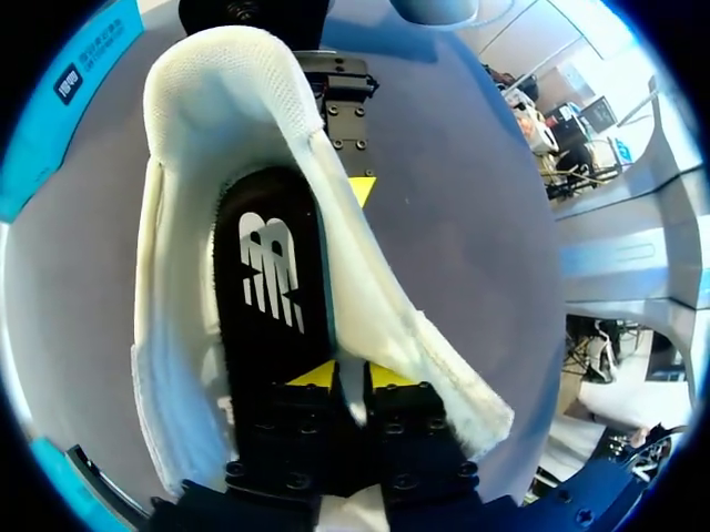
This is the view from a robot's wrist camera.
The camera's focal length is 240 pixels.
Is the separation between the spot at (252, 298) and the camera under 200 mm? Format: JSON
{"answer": true}
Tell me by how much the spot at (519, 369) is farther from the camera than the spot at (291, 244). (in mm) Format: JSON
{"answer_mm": 83}
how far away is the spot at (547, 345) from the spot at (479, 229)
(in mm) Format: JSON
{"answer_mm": 182}
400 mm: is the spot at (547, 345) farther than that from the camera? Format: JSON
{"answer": false}
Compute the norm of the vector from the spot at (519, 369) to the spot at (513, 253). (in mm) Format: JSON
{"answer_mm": 125}
